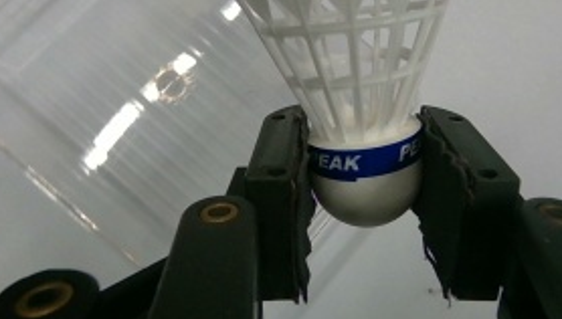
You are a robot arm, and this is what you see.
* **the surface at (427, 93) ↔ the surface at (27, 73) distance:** 270 millimetres
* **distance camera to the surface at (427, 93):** 300 millimetres
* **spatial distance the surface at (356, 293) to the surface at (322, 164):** 225 millimetres
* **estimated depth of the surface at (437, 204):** 86 millimetres
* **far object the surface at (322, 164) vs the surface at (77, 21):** the surface at (77, 21)
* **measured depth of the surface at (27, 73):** 300 millimetres
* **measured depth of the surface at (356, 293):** 294 millimetres
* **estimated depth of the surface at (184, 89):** 299 millimetres
